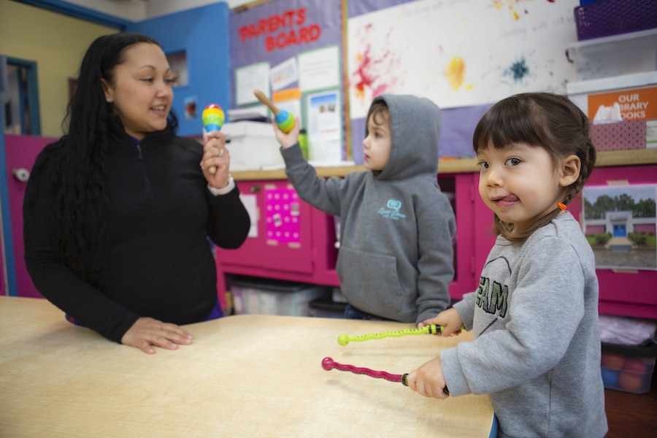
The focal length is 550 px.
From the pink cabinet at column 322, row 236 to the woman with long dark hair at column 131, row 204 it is 95 cm.
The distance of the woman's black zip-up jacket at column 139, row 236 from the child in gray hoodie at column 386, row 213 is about 53 cm.
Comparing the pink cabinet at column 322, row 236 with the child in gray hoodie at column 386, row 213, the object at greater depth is the pink cabinet.
